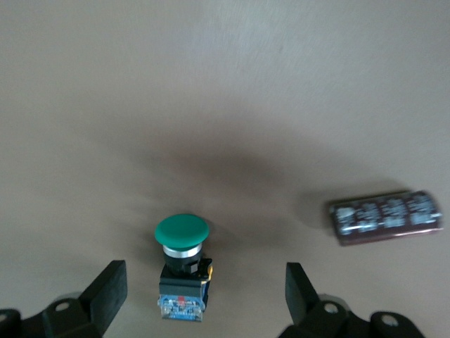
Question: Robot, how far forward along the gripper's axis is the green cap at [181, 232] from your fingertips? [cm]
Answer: 3.2 centimetres

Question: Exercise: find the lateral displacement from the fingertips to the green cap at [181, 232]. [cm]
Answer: 2.1 centimetres to the left

